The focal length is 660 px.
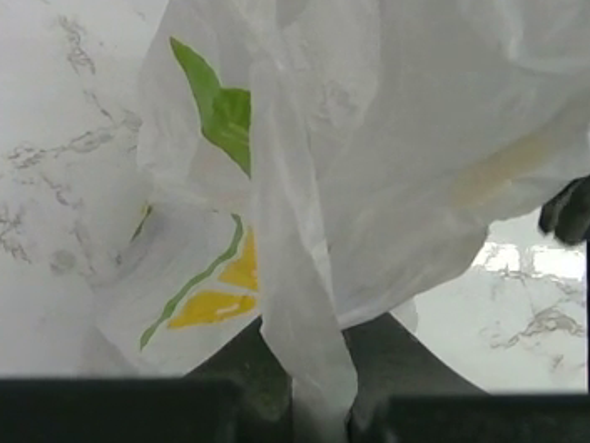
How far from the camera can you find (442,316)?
34.8cm

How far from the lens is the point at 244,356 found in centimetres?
9.0

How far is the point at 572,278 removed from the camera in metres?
0.353

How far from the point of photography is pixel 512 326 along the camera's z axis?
13.69 inches

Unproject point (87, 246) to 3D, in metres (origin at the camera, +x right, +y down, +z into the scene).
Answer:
(-0.108, 0.013, 0.352)

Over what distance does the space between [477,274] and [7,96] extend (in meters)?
0.276

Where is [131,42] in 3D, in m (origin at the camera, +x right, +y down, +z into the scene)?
(-0.093, -0.102, 0.374)

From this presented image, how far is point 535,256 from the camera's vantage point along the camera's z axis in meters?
0.355

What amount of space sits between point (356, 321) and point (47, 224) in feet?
0.938

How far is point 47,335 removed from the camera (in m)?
0.344

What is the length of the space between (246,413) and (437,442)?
0.014 metres

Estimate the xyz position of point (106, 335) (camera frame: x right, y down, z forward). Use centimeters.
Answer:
(-9.6, 5.7, 34.4)

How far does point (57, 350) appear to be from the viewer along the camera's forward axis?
1.123 feet

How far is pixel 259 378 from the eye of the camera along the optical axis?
82 millimetres

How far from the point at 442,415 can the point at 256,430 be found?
0.015 metres

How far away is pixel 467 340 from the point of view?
13.63 inches
